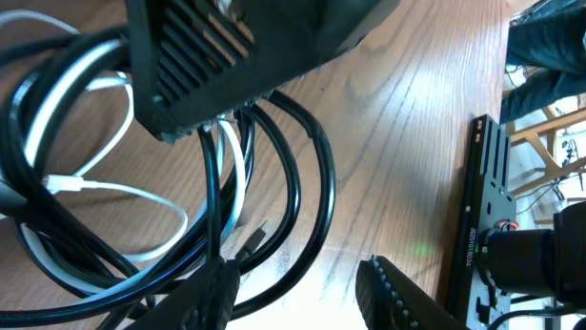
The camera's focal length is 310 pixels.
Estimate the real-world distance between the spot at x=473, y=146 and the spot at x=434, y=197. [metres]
It comes to 0.120 m.

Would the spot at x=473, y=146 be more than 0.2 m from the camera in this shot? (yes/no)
Yes

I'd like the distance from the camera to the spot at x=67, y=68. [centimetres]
About 10.2 cm.

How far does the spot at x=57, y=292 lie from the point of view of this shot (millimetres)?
The camera is 176 mm from the spot at x=57, y=292.

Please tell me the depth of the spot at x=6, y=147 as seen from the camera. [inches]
Estimated at 3.8 in.

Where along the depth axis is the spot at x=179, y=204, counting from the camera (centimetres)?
Looks like 22.0 cm.

